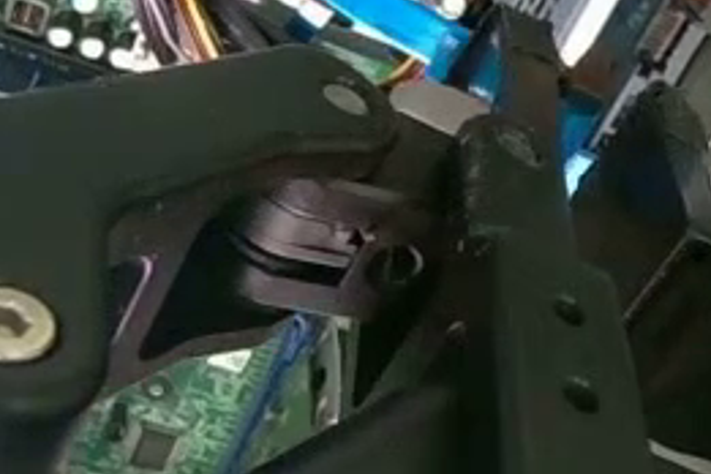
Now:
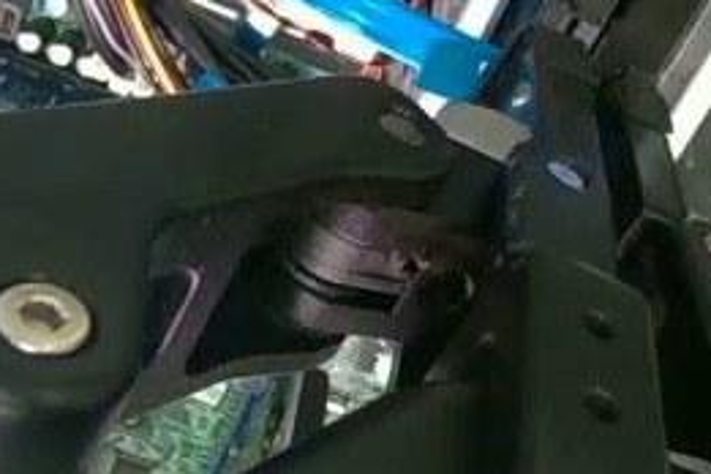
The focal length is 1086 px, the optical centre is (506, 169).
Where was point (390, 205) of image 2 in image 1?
moved
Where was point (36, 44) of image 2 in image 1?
[68, 39]
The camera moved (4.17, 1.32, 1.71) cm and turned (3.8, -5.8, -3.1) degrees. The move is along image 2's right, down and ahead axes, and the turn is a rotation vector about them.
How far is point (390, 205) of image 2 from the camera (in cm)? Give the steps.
In image 1: it moved, so can't triangulate
Estimated depth ≈ 10.7 cm
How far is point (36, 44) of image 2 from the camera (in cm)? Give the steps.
In image 1: (68, 39)
Lens distortion: small
With the camera's turn undone = (68, 39) rotated by (-3.8, 5.8, 3.1) degrees = (199, 95)
Disparity in x = 199 − 36 = 163 px
Pixels from centre = 199 − 506 = -307 px
Depth = (focal length × move right − pixels from centre × move ahead) / disparity = (1086 × 4.17 − (-307) × 1.71) / 163 = (4528.62 − (-524.97)) / 163 = 5053.59 / 163 = 31.0 cm
